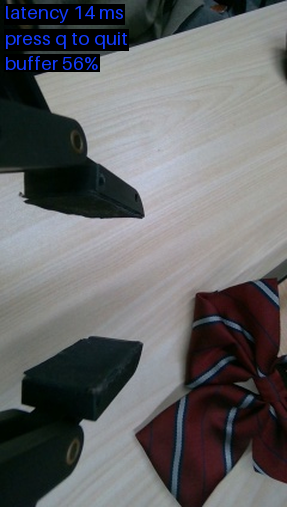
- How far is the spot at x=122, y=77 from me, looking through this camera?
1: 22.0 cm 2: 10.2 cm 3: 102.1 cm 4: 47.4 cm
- 1
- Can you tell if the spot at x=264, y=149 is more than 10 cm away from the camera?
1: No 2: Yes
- 2
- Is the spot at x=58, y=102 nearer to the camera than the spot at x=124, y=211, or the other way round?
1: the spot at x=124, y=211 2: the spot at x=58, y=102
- 1
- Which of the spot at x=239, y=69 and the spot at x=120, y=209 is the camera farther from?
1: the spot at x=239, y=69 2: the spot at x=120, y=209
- 1
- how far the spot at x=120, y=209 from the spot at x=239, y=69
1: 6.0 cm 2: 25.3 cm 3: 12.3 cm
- 2
